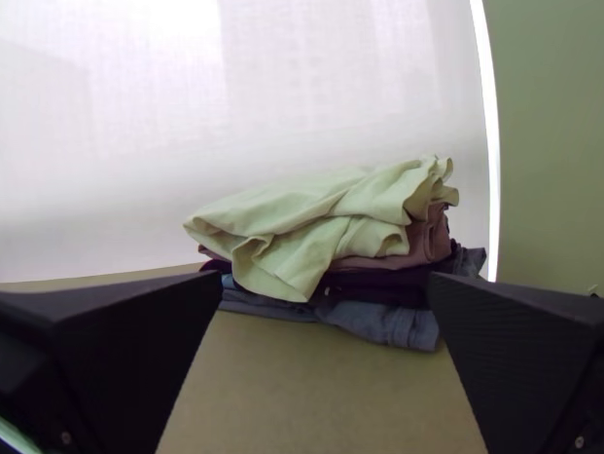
<question>Say the depth of the spot at pixel (282, 38).</question>
<answer>53.7 cm</answer>
<question>Which is farther away in this picture, the spot at pixel (380, 257) or the spot at pixel (266, 58)?</question>
<answer>the spot at pixel (266, 58)</answer>
<question>Measure the spot at pixel (542, 69) to the spot at pixel (282, 38), straight line.</question>
<answer>50.0 cm</answer>
<question>camera distance: the spot at pixel (249, 48) less than the spot at pixel (470, 208)? Yes or no?</question>
<answer>yes</answer>
<question>Does the spot at pixel (234, 97) fall at a range of less than 20 cm from the camera? Yes or no?</question>
<answer>no</answer>
